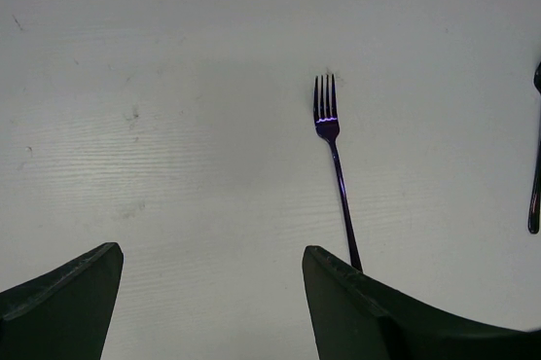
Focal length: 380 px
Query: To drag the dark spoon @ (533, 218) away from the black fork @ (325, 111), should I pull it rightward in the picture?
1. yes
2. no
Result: 1. yes
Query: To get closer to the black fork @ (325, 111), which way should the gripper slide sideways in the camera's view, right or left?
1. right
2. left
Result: 1. right
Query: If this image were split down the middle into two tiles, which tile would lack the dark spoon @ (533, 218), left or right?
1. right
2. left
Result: 2. left
